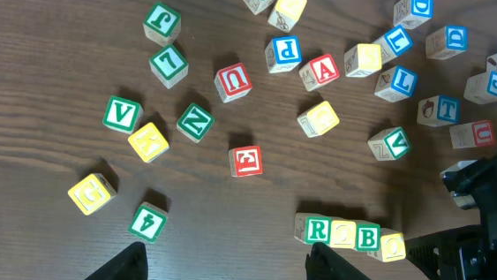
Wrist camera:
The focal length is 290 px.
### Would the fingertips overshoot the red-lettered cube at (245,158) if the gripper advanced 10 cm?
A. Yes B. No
B. No

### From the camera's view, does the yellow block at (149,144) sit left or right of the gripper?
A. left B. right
A. left

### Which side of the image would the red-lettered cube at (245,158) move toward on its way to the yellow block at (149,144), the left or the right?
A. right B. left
B. left

